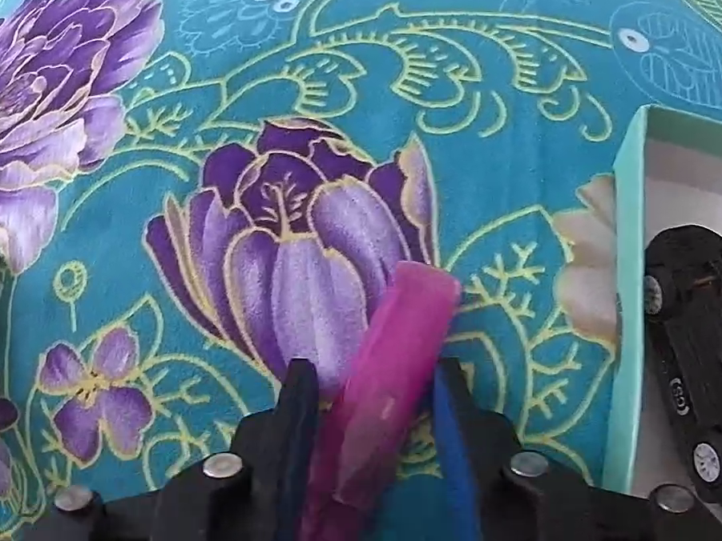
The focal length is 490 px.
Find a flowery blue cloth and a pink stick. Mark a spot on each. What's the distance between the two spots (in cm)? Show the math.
Flowery blue cloth: pixel (291, 34), depth ≈ 18.7 cm
Pink stick: pixel (383, 410), depth ≈ 11.3 cm
Offset across the image ≈ 13.1 cm
Depth offset = 18.7 - 11.3 = 7.4 cm
Straight-line distance = √(offset across the image² + depth offset²) = √(13.1² + 7.4²) = 15.0 cm
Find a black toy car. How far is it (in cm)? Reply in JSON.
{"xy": [719, 378], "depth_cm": 9.0}
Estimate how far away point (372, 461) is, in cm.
10.7
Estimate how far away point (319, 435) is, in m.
0.11
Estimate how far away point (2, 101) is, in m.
0.19
